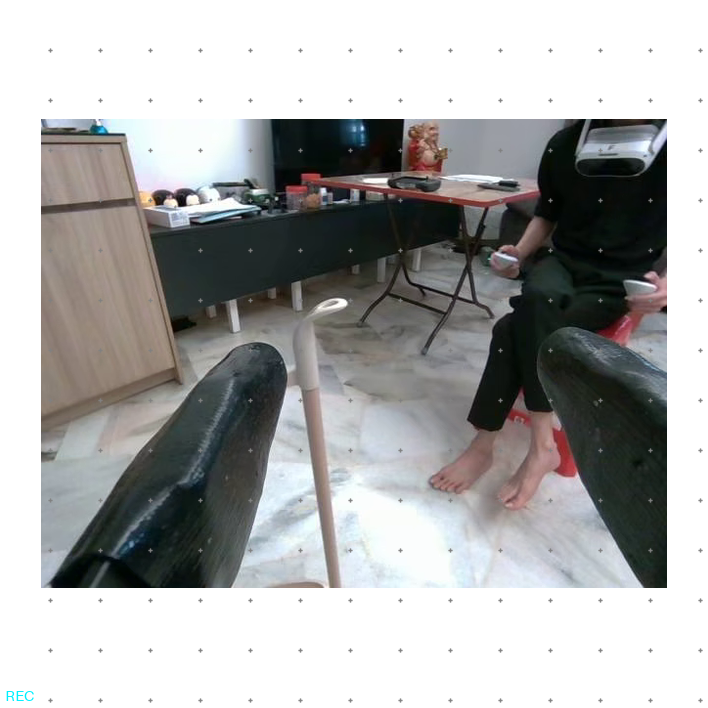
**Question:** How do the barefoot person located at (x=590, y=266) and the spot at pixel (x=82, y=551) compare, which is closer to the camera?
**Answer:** the spot at pixel (x=82, y=551)

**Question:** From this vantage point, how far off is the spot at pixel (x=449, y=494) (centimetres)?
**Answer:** about 110.9 cm

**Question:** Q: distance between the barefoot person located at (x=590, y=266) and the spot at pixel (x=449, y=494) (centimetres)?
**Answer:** about 73.4 cm

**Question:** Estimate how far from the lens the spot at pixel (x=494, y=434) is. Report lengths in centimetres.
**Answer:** about 113.0 cm

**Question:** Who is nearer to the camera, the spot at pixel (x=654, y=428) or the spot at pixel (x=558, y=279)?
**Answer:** the spot at pixel (x=654, y=428)

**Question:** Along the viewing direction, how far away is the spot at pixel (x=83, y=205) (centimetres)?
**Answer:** about 112.8 cm

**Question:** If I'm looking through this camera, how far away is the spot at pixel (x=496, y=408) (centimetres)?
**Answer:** about 106.9 cm

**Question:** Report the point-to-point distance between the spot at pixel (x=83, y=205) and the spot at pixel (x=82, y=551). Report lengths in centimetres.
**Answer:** about 136.8 cm

